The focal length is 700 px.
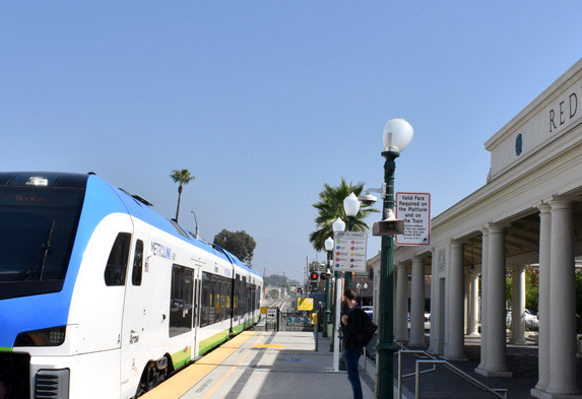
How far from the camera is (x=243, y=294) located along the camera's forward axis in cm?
2890

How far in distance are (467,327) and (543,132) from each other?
2450 cm

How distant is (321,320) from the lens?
27861 mm

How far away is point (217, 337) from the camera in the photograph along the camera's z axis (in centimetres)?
2078

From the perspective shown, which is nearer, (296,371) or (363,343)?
(363,343)

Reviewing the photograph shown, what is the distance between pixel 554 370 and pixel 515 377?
14.3ft

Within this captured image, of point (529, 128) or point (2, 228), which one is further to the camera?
point (529, 128)

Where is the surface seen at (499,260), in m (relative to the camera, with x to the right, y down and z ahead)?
(4.85, 1.42, 16.07)

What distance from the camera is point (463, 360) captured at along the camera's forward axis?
19.9 meters

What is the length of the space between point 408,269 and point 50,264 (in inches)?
1032

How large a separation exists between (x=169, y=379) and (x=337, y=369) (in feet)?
16.6

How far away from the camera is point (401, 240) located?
9429 mm

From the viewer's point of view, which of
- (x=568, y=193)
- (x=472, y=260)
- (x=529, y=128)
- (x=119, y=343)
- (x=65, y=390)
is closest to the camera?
(x=65, y=390)

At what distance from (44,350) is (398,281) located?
22.5 m

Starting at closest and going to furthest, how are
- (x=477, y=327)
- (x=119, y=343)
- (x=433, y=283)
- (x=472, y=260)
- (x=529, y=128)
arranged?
(x=119, y=343)
(x=529, y=128)
(x=433, y=283)
(x=472, y=260)
(x=477, y=327)

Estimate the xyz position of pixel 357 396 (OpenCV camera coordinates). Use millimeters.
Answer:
(965, 2870, 10047)

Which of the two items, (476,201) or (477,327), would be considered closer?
(476,201)

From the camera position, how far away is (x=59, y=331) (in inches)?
308

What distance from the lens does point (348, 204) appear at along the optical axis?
51.3 feet

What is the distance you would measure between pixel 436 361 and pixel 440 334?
13.9 metres

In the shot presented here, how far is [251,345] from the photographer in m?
23.5

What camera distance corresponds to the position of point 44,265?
323 inches

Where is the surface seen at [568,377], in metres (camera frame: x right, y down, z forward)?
(4.92, 3.15, 12.10)
